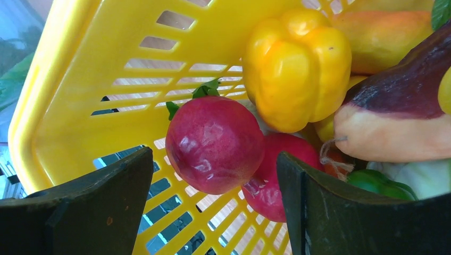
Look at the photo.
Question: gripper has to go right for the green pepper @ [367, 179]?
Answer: yes

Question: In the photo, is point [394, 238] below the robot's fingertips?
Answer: yes

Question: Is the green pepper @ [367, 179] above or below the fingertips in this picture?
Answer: below

